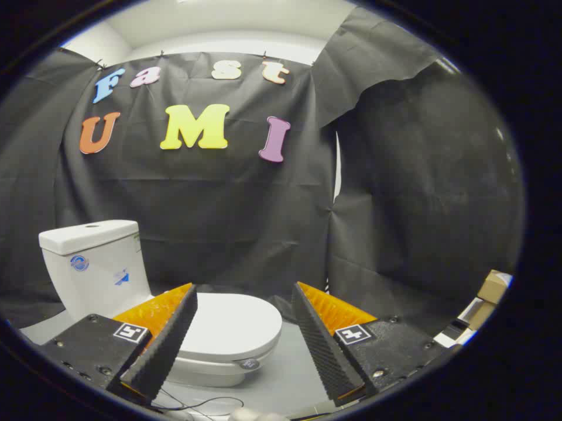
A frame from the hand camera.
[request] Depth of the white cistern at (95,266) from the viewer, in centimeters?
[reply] 28.1 cm
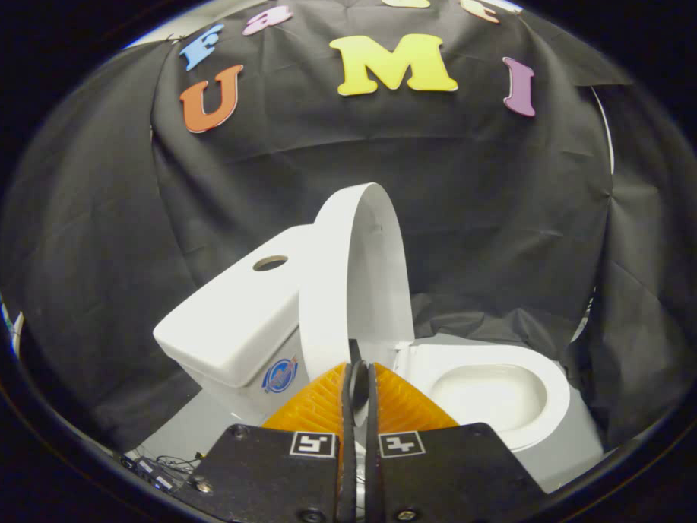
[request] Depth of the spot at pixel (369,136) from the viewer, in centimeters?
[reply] 76.5 cm
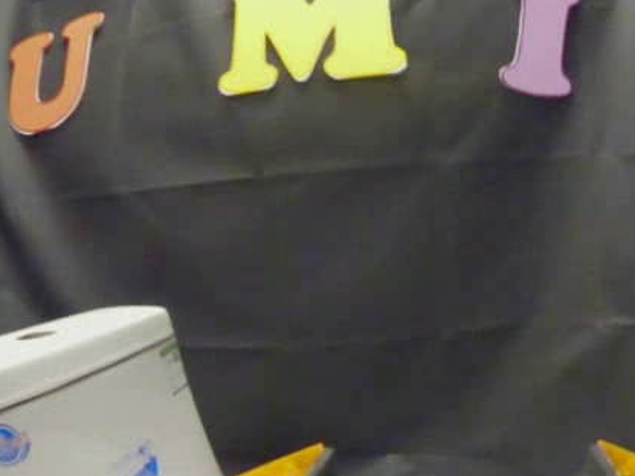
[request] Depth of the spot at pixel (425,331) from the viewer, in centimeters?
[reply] 107.2 cm
